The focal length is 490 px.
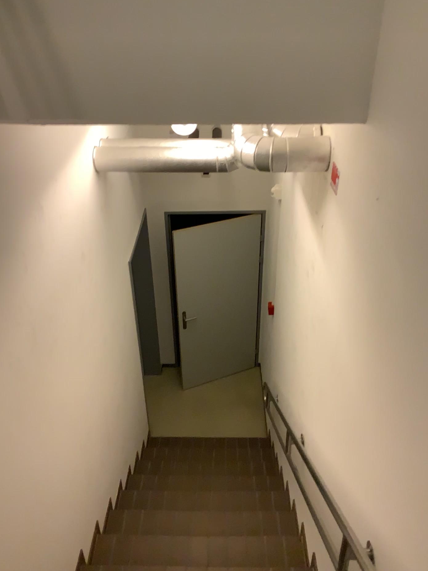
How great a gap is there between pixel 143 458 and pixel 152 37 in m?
3.52

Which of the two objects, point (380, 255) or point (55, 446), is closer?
point (380, 255)

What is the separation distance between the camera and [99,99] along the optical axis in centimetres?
151

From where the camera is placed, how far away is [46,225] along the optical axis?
79.5 inches

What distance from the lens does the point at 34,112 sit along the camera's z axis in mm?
1532

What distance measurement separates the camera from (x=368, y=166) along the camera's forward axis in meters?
1.51

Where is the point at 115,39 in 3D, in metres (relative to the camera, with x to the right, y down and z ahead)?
(-0.29, -0.72, 1.41)

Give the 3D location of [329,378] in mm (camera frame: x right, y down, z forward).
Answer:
(503, 402, 2132)

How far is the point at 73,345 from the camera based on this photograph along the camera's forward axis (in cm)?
243

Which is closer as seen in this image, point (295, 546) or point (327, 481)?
point (327, 481)

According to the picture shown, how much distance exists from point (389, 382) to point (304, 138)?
1150mm

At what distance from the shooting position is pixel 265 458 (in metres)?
4.18

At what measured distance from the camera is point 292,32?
1.39m

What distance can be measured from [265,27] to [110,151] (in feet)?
5.40

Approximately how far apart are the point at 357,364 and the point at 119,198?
94.5 inches

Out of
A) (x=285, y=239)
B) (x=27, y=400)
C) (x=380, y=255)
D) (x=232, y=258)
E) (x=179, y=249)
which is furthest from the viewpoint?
(x=232, y=258)

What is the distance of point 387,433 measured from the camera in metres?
1.36

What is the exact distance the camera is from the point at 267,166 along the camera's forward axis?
86.7 inches

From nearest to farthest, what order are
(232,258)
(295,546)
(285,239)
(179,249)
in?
(295,546) < (285,239) < (179,249) < (232,258)

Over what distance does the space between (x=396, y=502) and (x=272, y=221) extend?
3512 millimetres

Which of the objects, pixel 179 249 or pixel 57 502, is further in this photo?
pixel 179 249

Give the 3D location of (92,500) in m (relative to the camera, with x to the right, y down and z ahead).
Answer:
(-0.67, 1.19, 2.73)

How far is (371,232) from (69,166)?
1.50 metres
